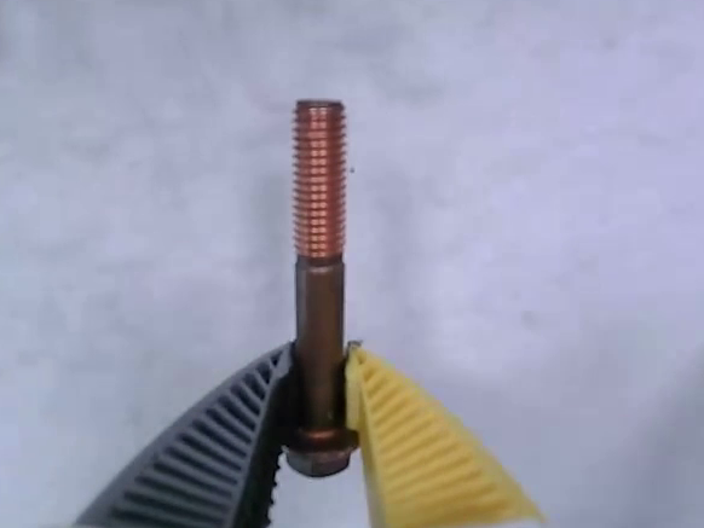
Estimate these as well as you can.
Question: At what distance from the camera does the copper bolt at pixel 319,187 appear? Tell me briefly.
Answer: Maybe 10.9 centimeters.

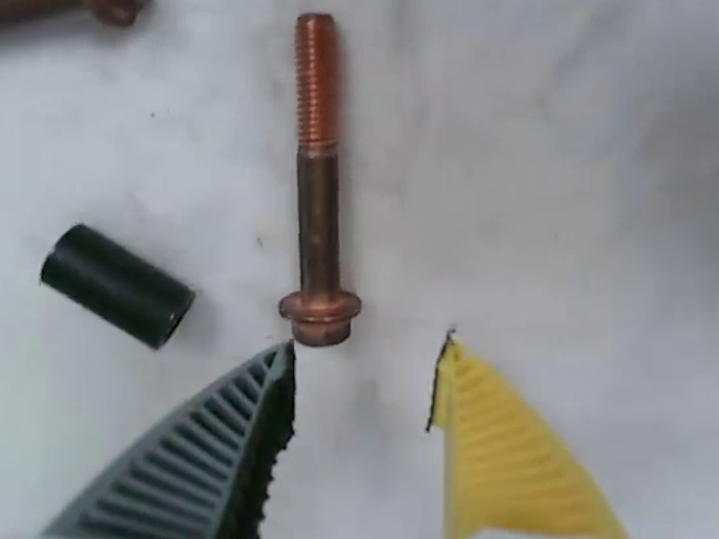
Question: At what distance from the camera does point 548,396 appear? Tell me briefly.
Answer: Maybe 17.0 centimeters.

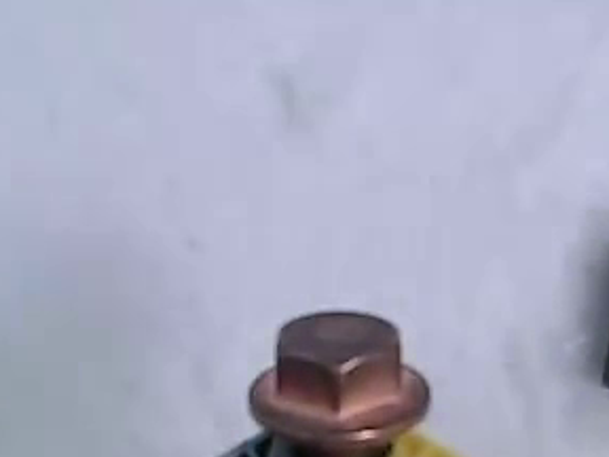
Question: At what distance from the camera does point 440,360 appear? Tell me briefly.
Answer: Maybe 21.0 centimeters.

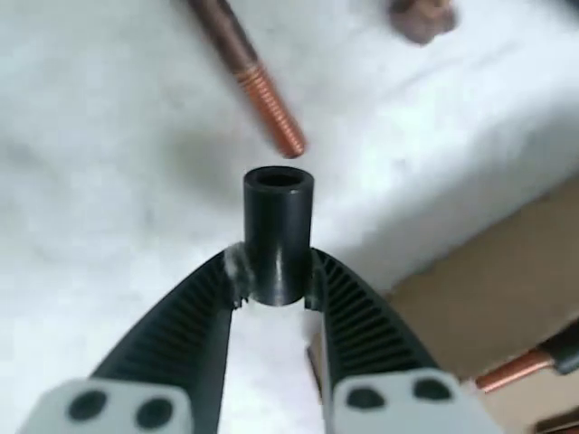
Question: At what distance from the camera does the bolt at pixel 249,76 appear? Tell me briefly.
Answer: Maybe 11.9 centimeters.

